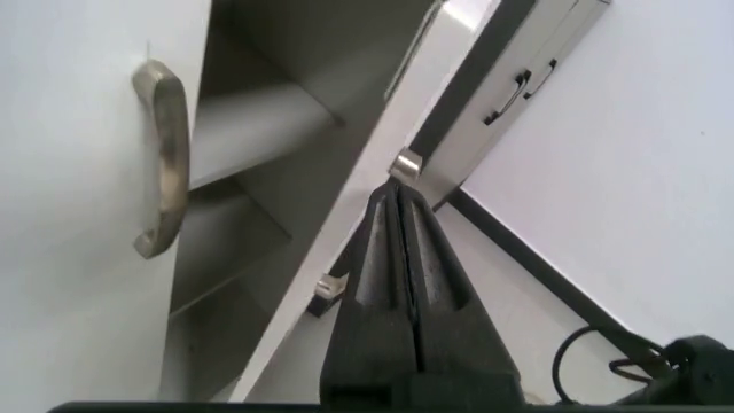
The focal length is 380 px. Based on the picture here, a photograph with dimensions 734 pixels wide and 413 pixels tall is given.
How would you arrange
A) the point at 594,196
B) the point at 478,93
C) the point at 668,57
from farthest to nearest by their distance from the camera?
the point at 594,196 → the point at 668,57 → the point at 478,93

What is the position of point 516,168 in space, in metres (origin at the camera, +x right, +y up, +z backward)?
(0.401, 0.111, -0.974)

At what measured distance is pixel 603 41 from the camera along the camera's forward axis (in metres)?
0.753

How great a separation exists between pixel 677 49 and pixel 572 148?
260 millimetres

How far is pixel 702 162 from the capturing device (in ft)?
2.514

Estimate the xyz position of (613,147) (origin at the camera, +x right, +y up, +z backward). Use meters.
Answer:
(0.565, 0.143, -0.836)

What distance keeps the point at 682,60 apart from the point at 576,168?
28.3 centimetres

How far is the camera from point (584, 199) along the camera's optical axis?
920 millimetres

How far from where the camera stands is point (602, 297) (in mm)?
1001

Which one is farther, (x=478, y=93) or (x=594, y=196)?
(x=594, y=196)

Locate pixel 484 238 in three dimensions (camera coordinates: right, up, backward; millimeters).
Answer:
(360, -81, -1107)

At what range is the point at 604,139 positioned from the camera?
2.752 ft

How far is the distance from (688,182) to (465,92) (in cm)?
68.9

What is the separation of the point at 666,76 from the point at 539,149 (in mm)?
278

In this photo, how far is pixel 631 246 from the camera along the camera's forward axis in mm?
905

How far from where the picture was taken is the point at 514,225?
1.053 m

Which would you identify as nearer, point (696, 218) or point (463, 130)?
point (463, 130)

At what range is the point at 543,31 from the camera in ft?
1.558

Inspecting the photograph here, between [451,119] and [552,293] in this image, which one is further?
[552,293]

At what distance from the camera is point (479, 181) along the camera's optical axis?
1047 mm

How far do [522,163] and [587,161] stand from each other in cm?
14.7

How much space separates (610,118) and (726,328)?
22.64 inches

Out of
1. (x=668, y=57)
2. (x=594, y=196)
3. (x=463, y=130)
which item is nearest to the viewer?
(x=463, y=130)
